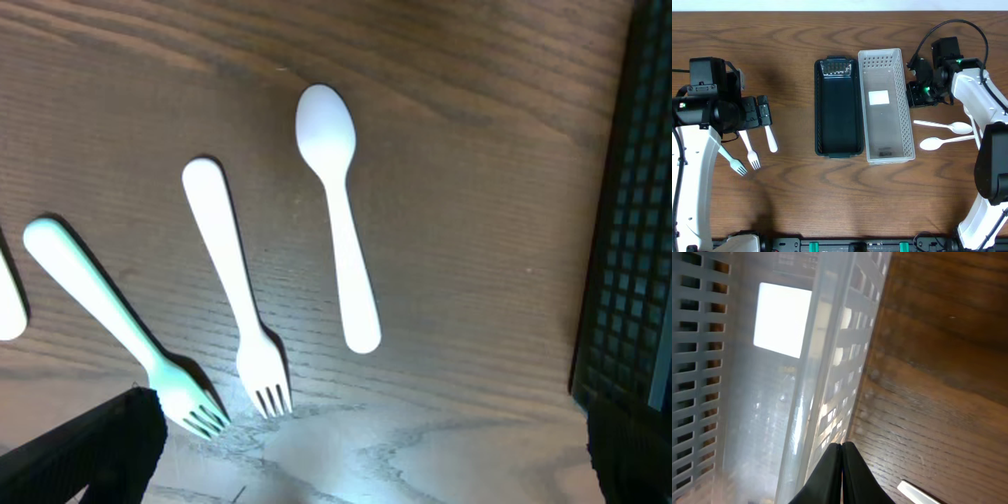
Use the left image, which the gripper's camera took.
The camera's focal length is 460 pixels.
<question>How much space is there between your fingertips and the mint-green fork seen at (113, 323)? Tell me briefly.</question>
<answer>The fingertips are 8.8 in from the mint-green fork seen at (113, 323).</answer>
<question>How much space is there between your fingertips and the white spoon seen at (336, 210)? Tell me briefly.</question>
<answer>The fingertips are 7.4 in from the white spoon seen at (336, 210).</answer>
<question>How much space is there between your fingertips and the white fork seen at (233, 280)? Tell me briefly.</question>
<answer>The fingertips are 7.6 in from the white fork seen at (233, 280).</answer>
